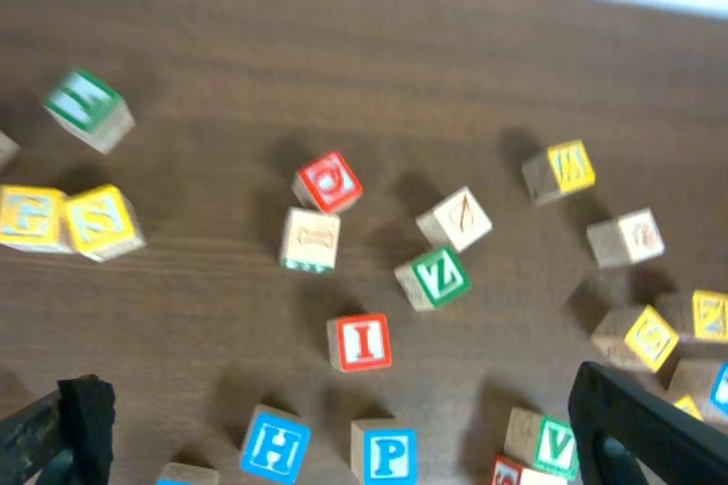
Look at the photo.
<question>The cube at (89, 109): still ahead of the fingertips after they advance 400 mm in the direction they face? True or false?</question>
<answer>False</answer>
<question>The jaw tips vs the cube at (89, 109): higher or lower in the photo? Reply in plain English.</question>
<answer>The jaw tips are lower in the photo.</answer>
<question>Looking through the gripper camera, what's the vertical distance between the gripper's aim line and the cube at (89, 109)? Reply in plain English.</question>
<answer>Jog 31 mm up.</answer>
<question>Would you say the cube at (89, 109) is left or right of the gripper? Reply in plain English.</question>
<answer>Left, I think.</answer>
